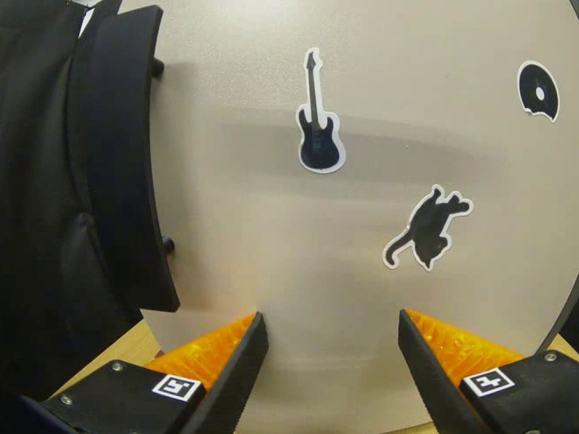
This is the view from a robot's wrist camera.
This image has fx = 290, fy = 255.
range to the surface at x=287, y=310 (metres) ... 0.15
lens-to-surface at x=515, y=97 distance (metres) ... 0.10
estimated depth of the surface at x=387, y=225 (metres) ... 0.13
